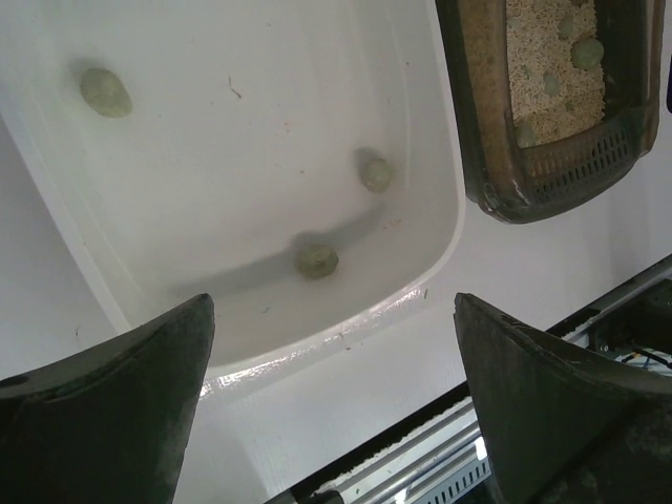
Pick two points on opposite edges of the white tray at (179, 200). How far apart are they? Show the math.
Physical size ≈ 28.9 cm
Edge pixels: (38, 186), (462, 186)
Apparent size = 462 - 38 = 424 px
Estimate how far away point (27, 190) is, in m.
0.271
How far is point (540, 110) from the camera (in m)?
0.437
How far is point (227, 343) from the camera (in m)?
0.294
